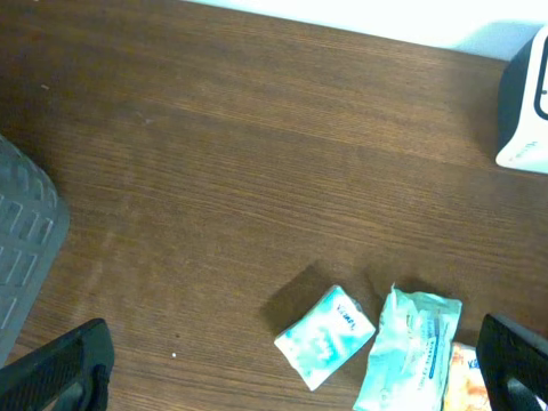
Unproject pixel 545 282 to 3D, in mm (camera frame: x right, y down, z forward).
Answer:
(270, 77, 349)

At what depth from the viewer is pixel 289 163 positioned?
1.298 feet

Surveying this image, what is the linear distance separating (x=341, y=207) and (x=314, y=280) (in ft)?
0.262

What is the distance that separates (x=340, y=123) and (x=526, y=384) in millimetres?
360

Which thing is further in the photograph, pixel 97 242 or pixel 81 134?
pixel 81 134

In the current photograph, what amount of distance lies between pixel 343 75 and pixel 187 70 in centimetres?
18.0

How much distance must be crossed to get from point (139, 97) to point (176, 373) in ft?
0.961

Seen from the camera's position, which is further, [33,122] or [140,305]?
[33,122]

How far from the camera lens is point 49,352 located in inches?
3.04

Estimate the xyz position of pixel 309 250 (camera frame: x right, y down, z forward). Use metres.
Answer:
(0.036, 0.045, 0.367)

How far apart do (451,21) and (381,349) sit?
0.357 m

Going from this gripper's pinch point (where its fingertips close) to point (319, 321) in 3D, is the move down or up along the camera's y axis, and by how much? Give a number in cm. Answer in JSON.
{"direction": "down", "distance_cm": 6.6}

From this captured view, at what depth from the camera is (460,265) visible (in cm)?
35.7

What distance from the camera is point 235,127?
16.14 inches

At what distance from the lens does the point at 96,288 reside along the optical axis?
0.363 m

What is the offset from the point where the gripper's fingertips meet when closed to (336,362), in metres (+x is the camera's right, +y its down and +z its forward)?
(0.048, 0.099, 0.215)

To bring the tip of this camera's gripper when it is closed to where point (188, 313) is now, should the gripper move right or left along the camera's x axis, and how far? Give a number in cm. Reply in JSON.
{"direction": "left", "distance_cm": 8.4}

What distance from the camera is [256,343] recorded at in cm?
34.3

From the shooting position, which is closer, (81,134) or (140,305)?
(140,305)

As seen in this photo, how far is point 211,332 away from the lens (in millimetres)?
347

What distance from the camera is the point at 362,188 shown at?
15.15 inches

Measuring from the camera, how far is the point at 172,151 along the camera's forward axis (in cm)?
40.3

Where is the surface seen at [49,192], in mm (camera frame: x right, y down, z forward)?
(-197, -12, 338)

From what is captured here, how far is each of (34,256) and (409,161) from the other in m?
0.367

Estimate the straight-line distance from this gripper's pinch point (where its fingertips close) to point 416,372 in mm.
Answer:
249
